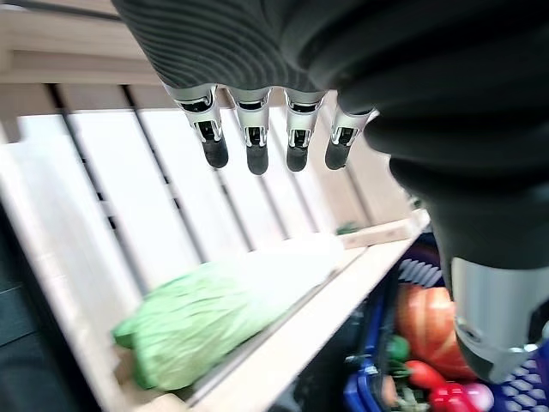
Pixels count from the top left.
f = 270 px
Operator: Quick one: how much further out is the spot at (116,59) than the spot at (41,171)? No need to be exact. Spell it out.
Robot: fifty millimetres
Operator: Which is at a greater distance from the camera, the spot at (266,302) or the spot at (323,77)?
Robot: the spot at (266,302)
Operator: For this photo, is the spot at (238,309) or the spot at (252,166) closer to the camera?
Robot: the spot at (252,166)
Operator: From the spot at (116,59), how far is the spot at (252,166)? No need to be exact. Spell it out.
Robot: two hundred seventy millimetres
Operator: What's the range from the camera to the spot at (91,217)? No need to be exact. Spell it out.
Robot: two hundred seventy-eight millimetres
